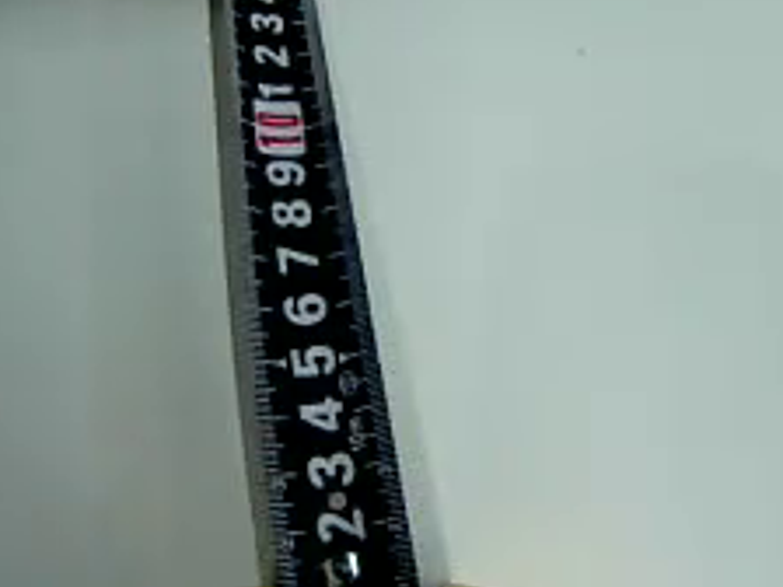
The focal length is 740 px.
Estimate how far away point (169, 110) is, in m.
0.168
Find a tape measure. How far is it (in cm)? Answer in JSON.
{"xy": [316, 407], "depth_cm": 12.0}
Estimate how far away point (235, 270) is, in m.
0.142
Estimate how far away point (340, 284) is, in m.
0.130
